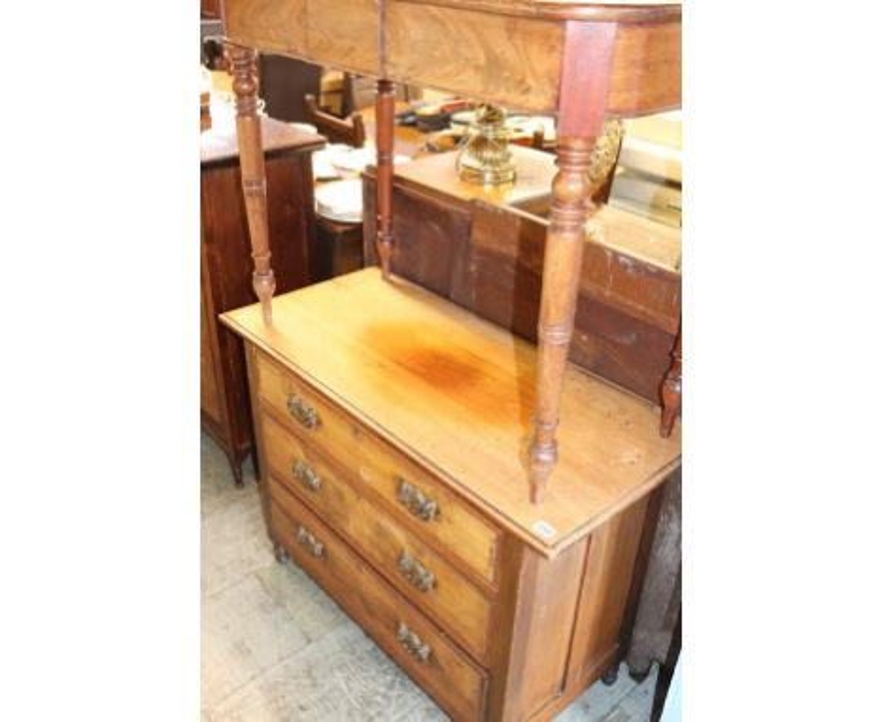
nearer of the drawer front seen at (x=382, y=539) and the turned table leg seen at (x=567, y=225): the turned table leg
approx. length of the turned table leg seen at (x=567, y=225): 0.628 m
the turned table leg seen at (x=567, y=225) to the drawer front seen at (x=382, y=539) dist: 0.786 m
